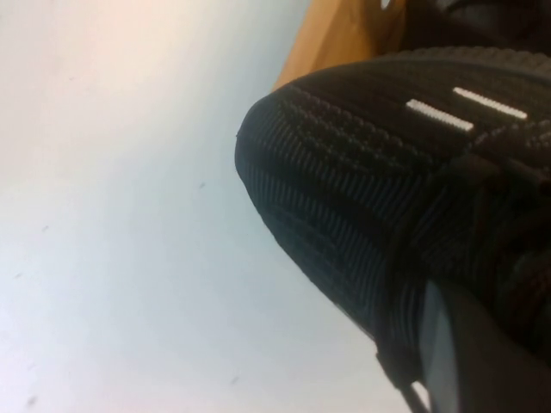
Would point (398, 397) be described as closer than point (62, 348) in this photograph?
Yes

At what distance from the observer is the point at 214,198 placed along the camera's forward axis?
0.443 meters

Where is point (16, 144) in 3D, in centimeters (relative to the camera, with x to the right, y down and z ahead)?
(-26.3, -7.1, 54.6)

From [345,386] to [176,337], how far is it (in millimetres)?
142

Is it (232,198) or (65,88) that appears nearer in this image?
(232,198)

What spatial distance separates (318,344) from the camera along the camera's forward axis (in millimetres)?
380

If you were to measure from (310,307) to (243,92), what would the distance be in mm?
198

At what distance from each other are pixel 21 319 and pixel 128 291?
118 mm

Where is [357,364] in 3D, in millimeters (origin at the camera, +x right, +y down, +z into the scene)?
(63, 107, 366)

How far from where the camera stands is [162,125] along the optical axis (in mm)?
482

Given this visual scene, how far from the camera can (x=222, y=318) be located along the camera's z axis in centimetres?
41.3

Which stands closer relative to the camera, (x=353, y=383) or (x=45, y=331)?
(x=353, y=383)

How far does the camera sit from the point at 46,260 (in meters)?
0.494

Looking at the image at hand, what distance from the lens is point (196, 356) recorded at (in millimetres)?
413

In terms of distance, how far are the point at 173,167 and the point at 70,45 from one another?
203 millimetres

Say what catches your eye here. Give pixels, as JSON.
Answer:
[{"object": "shoe", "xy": [362, 189]}]

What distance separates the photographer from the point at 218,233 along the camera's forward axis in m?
0.433

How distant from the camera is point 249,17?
0.475 metres
